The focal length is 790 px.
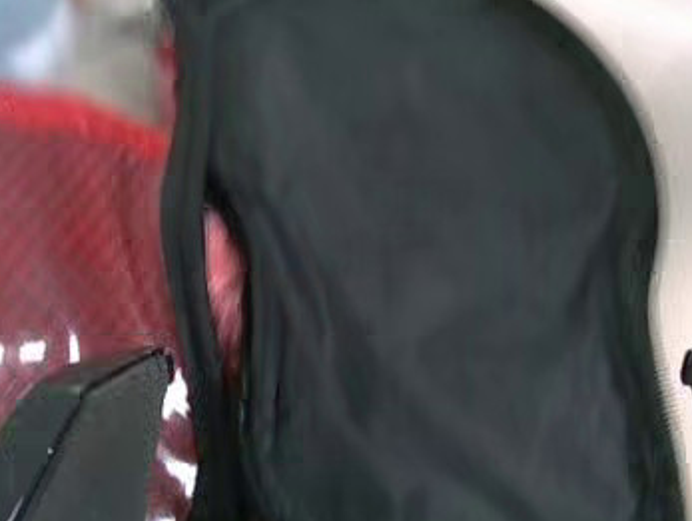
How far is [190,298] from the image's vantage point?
0.171m

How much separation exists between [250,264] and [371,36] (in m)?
0.130

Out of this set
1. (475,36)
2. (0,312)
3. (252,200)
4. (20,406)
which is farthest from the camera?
(475,36)

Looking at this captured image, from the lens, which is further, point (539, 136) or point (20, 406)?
point (539, 136)

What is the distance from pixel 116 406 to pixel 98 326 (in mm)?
79

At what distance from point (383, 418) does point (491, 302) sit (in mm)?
54

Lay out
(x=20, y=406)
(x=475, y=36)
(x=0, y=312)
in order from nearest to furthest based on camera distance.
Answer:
(x=20, y=406), (x=0, y=312), (x=475, y=36)

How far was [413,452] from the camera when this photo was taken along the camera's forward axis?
0.181m

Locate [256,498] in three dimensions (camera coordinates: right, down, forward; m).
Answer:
(-0.019, 0.050, 0.163)

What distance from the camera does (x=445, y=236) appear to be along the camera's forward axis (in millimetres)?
234

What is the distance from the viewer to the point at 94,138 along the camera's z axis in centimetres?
17.3

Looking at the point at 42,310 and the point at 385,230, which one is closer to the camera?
the point at 42,310

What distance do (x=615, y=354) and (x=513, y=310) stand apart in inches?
1.22

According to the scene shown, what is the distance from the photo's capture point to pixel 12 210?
0.158 meters

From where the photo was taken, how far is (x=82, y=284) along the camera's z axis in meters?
0.160

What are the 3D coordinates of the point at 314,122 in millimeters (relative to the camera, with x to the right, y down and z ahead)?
(-10, -43, 247)

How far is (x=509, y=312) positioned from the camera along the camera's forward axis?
0.218m

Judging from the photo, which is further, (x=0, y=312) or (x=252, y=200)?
(x=252, y=200)

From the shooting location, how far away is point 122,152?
176mm

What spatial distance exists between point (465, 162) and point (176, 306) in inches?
4.93

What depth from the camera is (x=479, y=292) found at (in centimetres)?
22.1

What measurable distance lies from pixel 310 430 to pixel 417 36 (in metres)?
0.175

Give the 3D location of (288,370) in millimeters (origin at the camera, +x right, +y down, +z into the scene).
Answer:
(-14, 26, 183)
